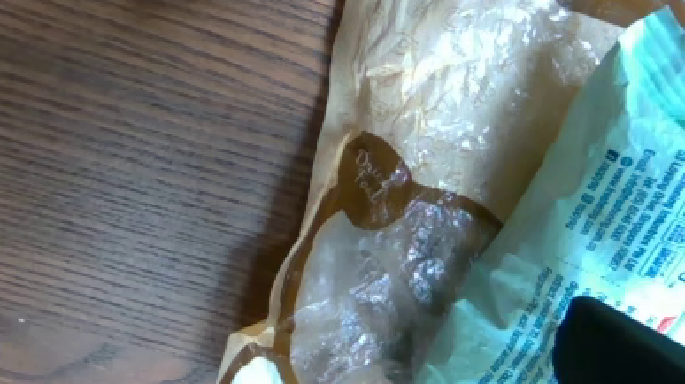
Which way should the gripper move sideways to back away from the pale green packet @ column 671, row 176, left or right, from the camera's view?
Left
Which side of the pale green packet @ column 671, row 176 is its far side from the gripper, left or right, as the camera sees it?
Right
